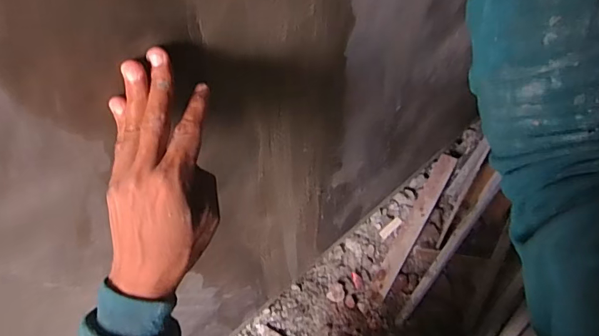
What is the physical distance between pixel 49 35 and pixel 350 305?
1311mm

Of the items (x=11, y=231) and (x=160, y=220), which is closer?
(x=160, y=220)

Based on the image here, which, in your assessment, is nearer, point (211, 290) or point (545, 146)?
point (545, 146)

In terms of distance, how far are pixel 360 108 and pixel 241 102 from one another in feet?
1.07

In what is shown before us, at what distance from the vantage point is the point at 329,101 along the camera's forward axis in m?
0.66

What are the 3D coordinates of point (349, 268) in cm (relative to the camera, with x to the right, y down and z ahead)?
(16.8, 33.5, 149.2)

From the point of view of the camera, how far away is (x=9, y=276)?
0.43 metres

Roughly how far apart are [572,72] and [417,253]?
1277 millimetres

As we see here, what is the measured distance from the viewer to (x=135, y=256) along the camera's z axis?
1.116ft

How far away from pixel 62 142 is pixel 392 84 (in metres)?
0.57

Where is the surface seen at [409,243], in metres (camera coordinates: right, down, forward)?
(0.370, 0.252, 1.498)

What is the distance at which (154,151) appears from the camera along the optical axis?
1.119 ft

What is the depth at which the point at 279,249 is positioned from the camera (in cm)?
104.3

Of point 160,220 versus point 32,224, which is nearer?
point 160,220

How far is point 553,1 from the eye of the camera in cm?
26.1

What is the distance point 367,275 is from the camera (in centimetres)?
147.8

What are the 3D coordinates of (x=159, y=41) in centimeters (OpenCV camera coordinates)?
(-11.0, -10.0, 35.2)

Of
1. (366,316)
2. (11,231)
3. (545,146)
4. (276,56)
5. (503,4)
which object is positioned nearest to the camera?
(503,4)

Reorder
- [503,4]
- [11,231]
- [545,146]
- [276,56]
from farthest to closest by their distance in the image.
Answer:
[276,56] → [11,231] → [545,146] → [503,4]

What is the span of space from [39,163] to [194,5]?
0.575 ft

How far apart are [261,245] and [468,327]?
36.21 inches

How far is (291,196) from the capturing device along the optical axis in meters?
0.82

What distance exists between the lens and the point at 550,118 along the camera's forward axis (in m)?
0.30
